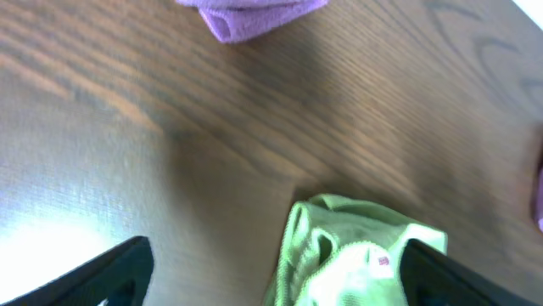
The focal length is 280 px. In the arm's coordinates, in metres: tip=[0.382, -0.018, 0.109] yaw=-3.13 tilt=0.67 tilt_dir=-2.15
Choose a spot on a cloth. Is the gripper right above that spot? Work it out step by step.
Cloth: pixel (348, 235)
Going straight down, the gripper lands at: (206, 210)
Error right in the image ≈ 0.090 m
Error up in the image ≈ -0.015 m
Image right, in the arm's axes = (cos(yaw), sin(yaw)) = (cos(-3.13), sin(-3.13)) = (-1.000, -0.012)
Image up, in the arm's axes = (-sin(yaw), cos(yaw)) = (0.012, -1.000)
Move = error right · image right + error up · image up = 0.090 · (-1.000, -0.012) + (-0.015) · (0.012, -1.000) = (-0.090, 0.014) m
Target = tip + move = (0.382, -0.018) + (-0.090, 0.014) = (0.292, -0.004) m
Length of the move = √((-0.090)² + 0.014²) = 0.091 m
Lined up (within 0.02 m)? 0.091 ≥ 0.02, so no
